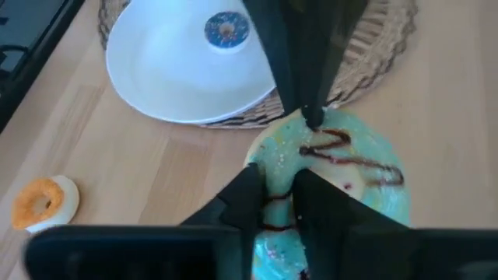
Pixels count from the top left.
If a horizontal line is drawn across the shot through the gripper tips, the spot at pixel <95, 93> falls above it.
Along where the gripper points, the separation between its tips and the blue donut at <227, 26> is 19 cm.
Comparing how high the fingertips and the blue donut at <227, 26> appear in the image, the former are lower.
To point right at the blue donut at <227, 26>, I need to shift 3 cm left and 7 cm up.
